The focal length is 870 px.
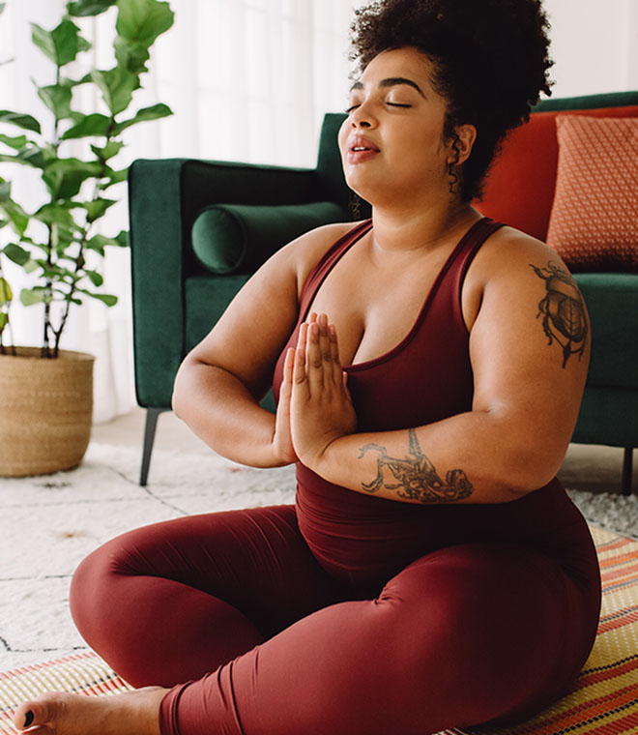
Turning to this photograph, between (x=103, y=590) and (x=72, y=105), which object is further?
(x=72, y=105)

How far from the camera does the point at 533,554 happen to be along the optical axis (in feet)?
3.02

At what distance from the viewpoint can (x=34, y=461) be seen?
2203 millimetres

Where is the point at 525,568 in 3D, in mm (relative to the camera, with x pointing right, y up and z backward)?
(211, -205, -886)

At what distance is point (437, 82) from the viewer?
0.96 m

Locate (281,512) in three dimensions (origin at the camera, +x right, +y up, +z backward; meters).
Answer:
(-0.05, -0.19, -1.16)

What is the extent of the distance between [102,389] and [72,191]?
988mm

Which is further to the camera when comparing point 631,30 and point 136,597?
point 631,30

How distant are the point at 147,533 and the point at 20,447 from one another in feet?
4.02

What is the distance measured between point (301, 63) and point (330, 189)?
1.11 metres

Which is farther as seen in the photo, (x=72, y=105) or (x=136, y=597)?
(x=72, y=105)

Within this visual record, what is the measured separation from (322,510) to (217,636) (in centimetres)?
18

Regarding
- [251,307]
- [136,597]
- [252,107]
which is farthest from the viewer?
[252,107]

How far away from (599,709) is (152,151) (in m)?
2.51

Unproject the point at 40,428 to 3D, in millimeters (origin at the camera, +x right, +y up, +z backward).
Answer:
(-706, -155, -2193)

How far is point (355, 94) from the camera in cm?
101

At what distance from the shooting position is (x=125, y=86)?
86.0 inches

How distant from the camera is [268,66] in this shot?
3420 millimetres

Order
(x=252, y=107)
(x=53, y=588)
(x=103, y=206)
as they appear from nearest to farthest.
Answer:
1. (x=53, y=588)
2. (x=103, y=206)
3. (x=252, y=107)

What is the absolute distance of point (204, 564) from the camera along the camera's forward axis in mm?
1064

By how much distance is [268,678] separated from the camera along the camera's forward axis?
0.83 meters

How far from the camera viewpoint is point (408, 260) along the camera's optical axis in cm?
103

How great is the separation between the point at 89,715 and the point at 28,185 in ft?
7.06
